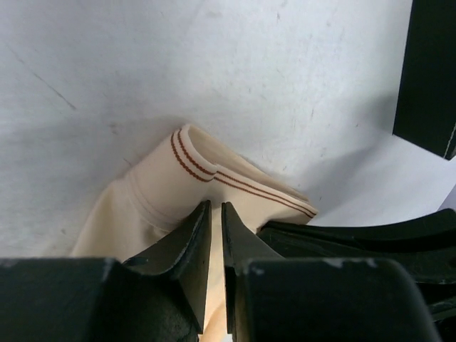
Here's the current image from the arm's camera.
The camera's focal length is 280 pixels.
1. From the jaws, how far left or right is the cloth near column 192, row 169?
1.0 centimeters to the left
